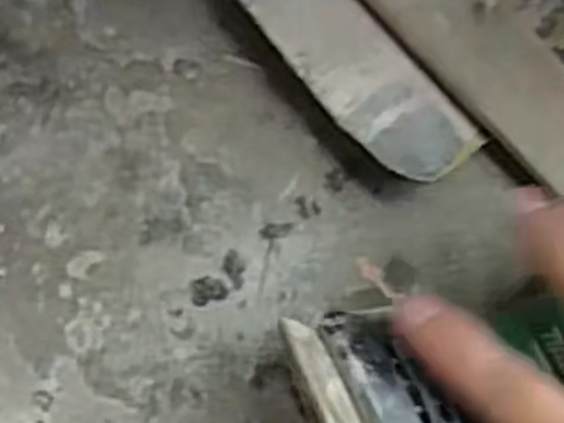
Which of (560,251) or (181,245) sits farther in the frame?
(181,245)

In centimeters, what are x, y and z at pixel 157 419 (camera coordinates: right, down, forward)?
(-5.6, 9.4, 41.3)

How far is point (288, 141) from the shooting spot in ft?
1.327

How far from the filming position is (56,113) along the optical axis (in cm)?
41.6

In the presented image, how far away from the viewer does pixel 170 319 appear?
0.411 m

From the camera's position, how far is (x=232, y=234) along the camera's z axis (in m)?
0.407

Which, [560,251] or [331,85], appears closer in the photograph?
[560,251]

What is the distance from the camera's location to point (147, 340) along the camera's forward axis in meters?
0.413

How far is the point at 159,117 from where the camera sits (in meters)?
0.411

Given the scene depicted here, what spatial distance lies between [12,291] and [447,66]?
8.53 inches

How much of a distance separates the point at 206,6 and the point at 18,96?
0.093 meters

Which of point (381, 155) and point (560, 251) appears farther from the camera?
point (381, 155)

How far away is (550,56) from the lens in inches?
14.86

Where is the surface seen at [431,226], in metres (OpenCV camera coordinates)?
(0.065, 0.006, 0.396)

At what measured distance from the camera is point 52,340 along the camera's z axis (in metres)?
0.419

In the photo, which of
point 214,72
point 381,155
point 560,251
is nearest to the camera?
point 560,251

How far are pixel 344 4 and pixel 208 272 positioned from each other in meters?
0.128

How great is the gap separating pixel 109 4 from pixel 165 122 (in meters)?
0.057

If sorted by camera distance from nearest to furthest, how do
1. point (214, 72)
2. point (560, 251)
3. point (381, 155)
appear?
point (560, 251) < point (381, 155) < point (214, 72)

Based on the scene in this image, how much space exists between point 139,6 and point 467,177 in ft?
0.529

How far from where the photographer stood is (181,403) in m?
0.412

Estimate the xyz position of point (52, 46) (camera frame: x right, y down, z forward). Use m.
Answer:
(-0.101, -0.072, 0.416)
